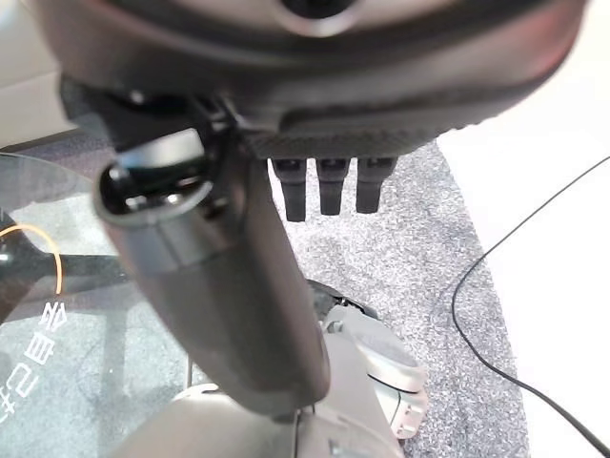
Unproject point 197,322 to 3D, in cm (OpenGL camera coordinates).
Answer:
(-2.6, -2.0, -7.0)

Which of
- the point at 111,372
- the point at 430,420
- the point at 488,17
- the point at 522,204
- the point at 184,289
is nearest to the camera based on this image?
the point at 488,17

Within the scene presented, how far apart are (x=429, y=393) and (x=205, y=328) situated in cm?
56.7

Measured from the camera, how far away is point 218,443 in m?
0.10

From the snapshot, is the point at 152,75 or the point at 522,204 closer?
the point at 152,75

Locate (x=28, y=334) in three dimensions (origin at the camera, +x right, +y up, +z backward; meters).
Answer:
(-0.274, -0.095, -0.285)

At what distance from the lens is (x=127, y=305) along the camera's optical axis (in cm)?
27.6

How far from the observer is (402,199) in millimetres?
603

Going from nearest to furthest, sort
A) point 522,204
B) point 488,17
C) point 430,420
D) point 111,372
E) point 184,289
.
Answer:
point 488,17 < point 184,289 < point 111,372 < point 430,420 < point 522,204

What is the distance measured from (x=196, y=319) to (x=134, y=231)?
0.085 ft

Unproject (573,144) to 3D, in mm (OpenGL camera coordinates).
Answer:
(568, 198, -598)

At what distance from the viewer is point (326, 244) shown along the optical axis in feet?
1.96

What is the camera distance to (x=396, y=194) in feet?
1.99

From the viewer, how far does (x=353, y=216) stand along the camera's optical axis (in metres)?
0.60

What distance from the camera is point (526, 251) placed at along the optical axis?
1.833ft

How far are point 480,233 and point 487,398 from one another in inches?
11.81

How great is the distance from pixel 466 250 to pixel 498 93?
0.59m

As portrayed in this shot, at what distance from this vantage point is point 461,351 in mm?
525

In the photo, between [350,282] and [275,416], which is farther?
[350,282]

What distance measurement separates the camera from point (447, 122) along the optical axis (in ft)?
0.19

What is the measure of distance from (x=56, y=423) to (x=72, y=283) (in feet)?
0.42

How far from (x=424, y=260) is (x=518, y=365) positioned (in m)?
0.24

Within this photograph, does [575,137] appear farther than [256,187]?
Yes
